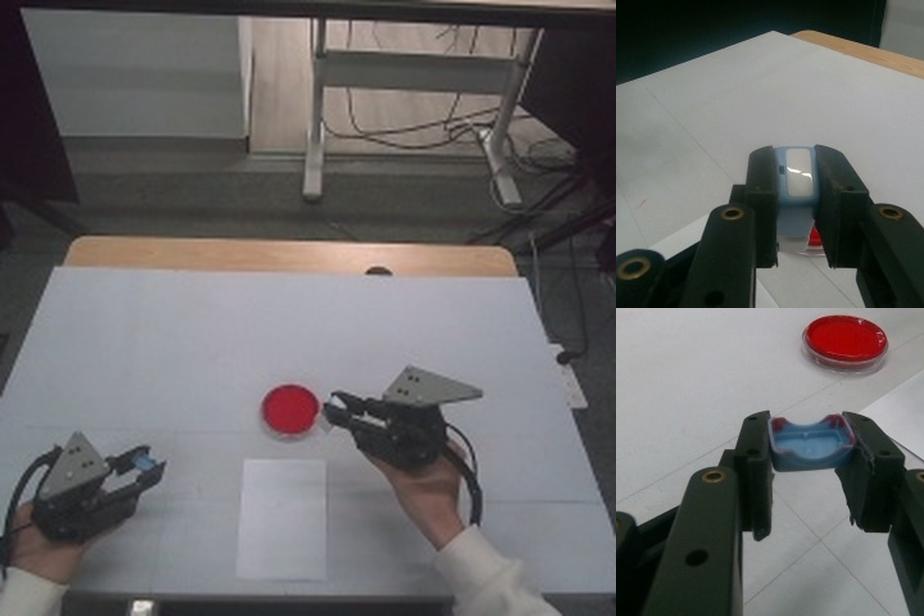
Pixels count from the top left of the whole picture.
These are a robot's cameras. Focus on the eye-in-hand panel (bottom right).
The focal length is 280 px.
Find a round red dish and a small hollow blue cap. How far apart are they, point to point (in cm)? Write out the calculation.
Round red dish: pixel (844, 339), depth ~ 25.8 cm
Small hollow blue cap: pixel (806, 439), depth ~ 8.0 cm
Gap in the image plane ~ 11.8 cm
Depth gap = 25.8 - 8.0 = 17.8 cm
Distance = sqrt(gap in the image plane**2 + depth gap**2) = sqrt(11.8**2 + 17.8**2) = 21.4 cm
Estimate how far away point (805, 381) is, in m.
0.238
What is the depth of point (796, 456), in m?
0.074
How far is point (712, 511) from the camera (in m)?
0.062
